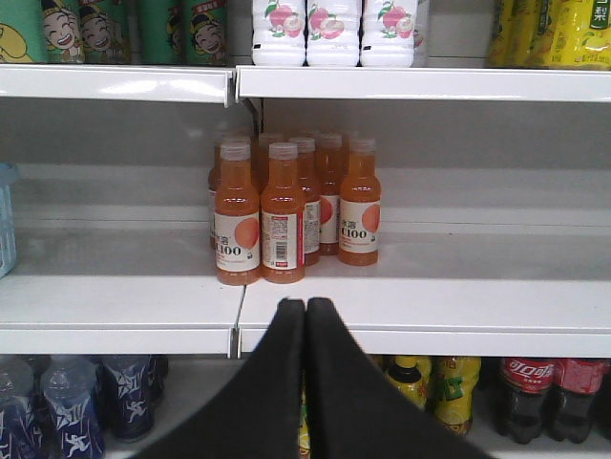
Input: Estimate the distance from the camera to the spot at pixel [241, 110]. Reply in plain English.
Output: Close to 0.831 m.
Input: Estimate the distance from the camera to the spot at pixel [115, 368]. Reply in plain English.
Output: Close to 0.733 m.
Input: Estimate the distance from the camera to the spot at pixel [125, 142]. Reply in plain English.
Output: Close to 0.838 m.
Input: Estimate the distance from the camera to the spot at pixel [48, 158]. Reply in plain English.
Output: Close to 0.842 m.
